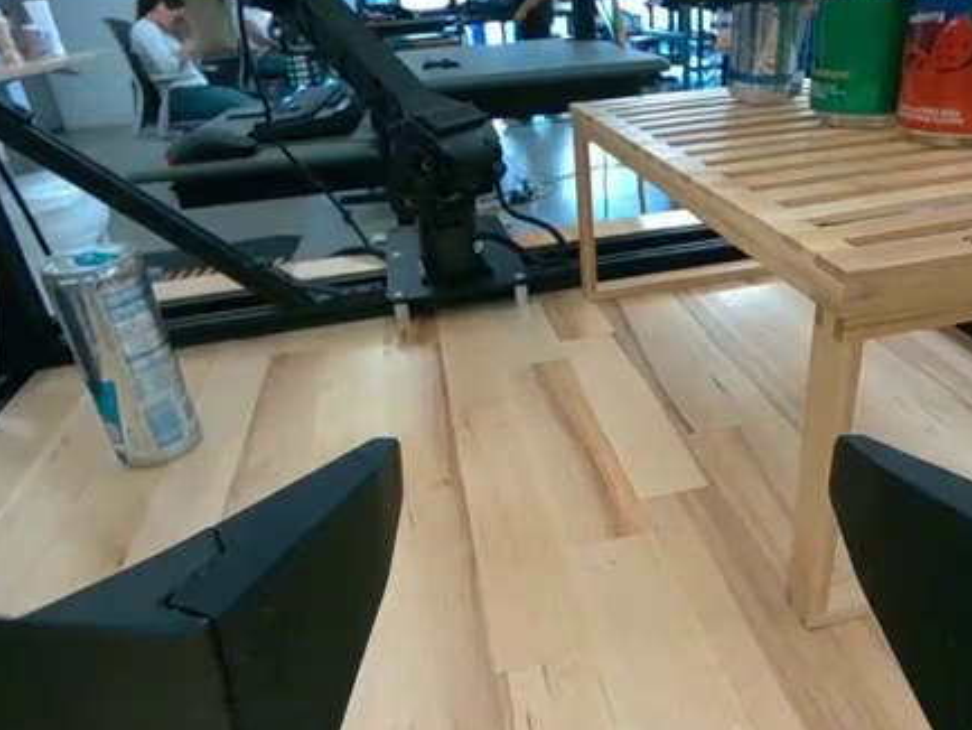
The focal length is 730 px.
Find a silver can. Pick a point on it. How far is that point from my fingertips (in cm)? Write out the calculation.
Where the fingertips would meet: at (624, 461), depth ≈ 10.9 cm
Silver can: at (97, 281), depth ≈ 40.7 cm
Forward = object depth - fingertip depth = 40.7 - 10.9 = 29.8 cm
Right of the fingertips ≈ -26.9 cm
Down from the fingertips ≈ -5.1 cm
Total distance = sqrt(forward^2 + right^2 + down^2) = sqrt(29.8^2 + (-26.9)^2 + (-5.1)^2) = 40.5 cm
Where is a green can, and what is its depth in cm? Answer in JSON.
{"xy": [863, 1], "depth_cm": 39.5}
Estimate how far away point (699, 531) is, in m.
0.37
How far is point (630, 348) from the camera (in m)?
0.56
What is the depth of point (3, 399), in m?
0.56
